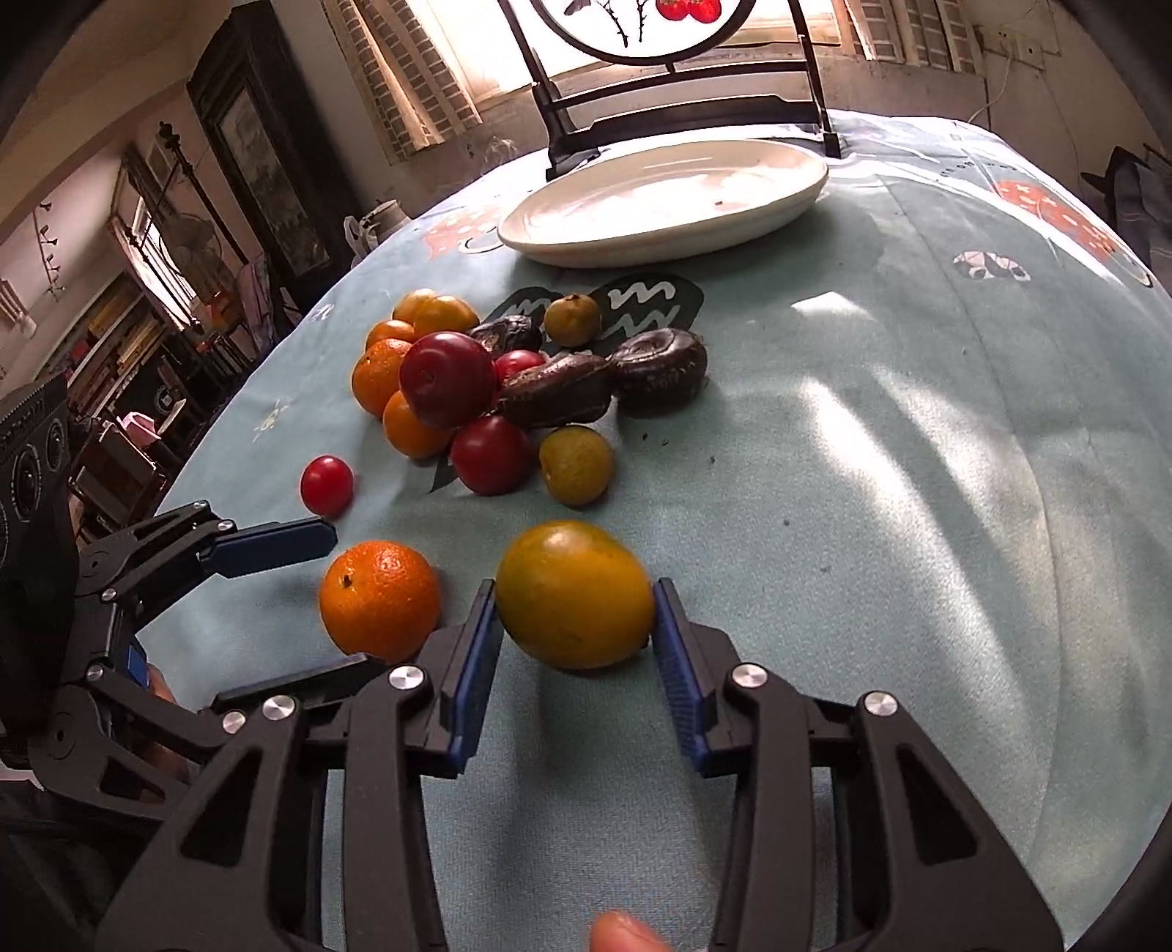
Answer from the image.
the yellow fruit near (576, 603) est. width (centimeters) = 3.8
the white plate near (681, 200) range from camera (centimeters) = 30.1
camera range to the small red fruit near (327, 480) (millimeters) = 199
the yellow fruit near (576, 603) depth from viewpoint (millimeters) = 99
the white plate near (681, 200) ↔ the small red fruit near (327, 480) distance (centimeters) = 31.8
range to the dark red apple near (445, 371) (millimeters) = 159
